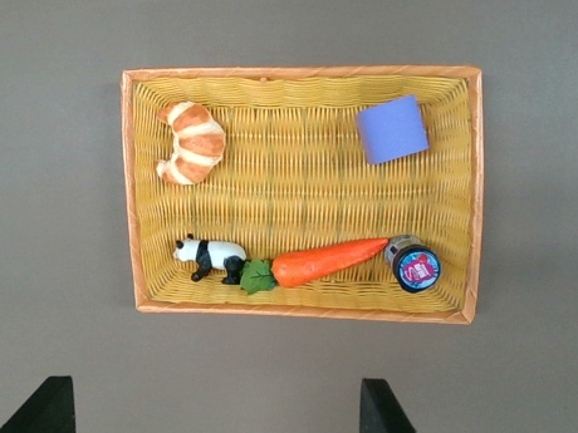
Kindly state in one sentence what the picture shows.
The picture shows a yellow wicker basket on a grey surface, viewed from above and containing several small items, including a croissant, a carrot and a panda figurine.

distance camera the spot at pixel (544, 210)
Round it. Write numbers in words.
Sixty-one centimetres.

Say the depth of the spot at pixel (381, 203). Round it. Write numbers in words.
Sixty-one centimetres.

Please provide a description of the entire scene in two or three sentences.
A rectangular yellow wicker basket with a light brown rim rests on a plain grey surface. Inside it are a croissant, a blue-purple block, a panda figurine, an orange carrot with a green top, and a small jar with a dark rim and a colourful lid. Two dark gripper fingers are visible at the bottom edge of the photo.

What distance separates the orange-yellow tray located at (302, 78) from the camera? Round it. Write numbers in words.
Fifty-four centimetres.

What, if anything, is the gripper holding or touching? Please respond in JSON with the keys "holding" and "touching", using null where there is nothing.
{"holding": null, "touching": null}

